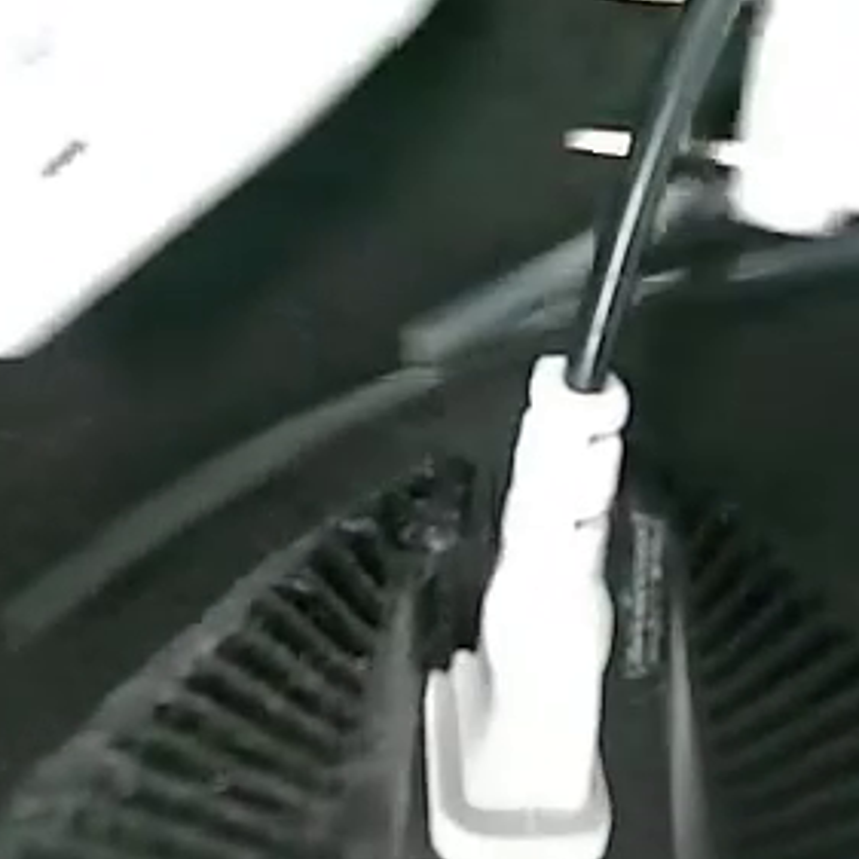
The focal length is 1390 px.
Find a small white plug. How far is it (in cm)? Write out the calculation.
Location: (515, 787)
Opposite edges: (452, 657), (605, 663)
Span in the image = √((605 - 452)² + (663 - 657)²) = 153 px
Physical span ≈ 1.3 cm
Distance from the camera = focal length × physical span / span in the image = 1390 × 1.3 / 153 = 11.8 cm
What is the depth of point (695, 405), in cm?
13.5
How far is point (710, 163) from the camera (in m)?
0.123
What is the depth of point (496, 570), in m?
0.117
